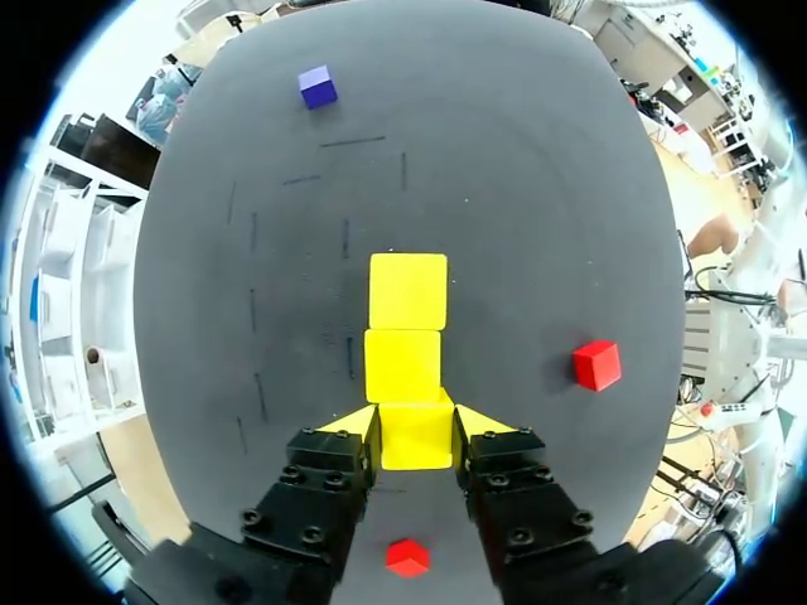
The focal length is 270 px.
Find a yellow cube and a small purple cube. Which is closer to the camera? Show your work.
Yellow cube: pixel (407, 282), depth ≈ 10.4 cm
Small purple cube: pixel (318, 88), depth ≈ 16.9 cm
Compare the depths: 10.4 < 16.9
Answer: yellow cube
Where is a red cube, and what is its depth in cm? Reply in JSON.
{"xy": [598, 368], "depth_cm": 16.3}
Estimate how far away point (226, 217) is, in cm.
19.1
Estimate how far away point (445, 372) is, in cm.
19.2
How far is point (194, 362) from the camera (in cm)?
18.9
